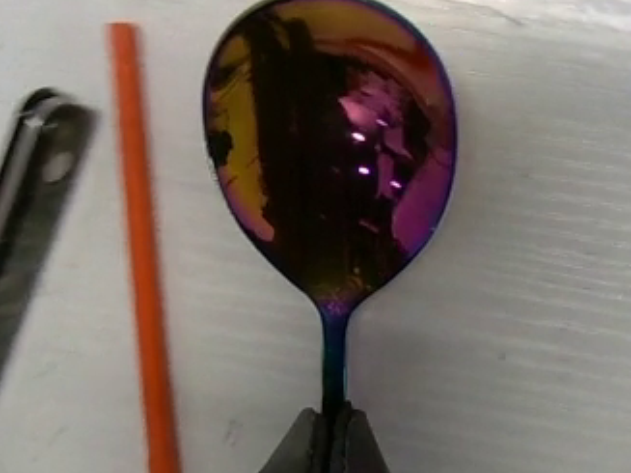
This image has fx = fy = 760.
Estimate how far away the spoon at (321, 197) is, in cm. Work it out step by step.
True size ~ 3.8 cm
Edges: (246, 233), (456, 135)
Apparent size = sqrt((456 - 246)**2 + (233 - 135)**2) = 232 px
Distance = focal length * true size / apparent size = 760 * 3.8 / 232 = 12.4 cm
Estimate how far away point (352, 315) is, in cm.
14.5
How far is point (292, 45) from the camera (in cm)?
11.5
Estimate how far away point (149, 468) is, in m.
0.161
